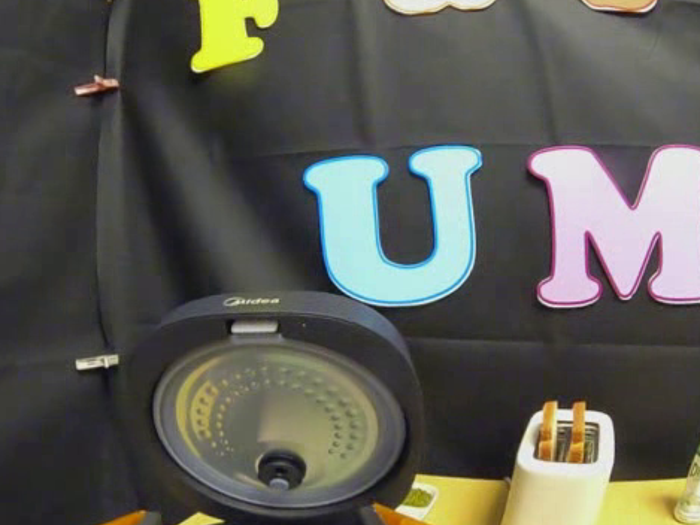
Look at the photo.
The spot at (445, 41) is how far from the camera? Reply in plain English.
The camera sees the spot at (445, 41) at a depth of 83.2 centimeters.
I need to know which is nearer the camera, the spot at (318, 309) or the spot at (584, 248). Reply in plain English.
The spot at (318, 309) and the spot at (584, 248) differ in depth, and the closer of them is the spot at (318, 309).
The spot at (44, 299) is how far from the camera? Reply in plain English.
The camera is separated from the spot at (44, 299) by 83.1 centimeters.
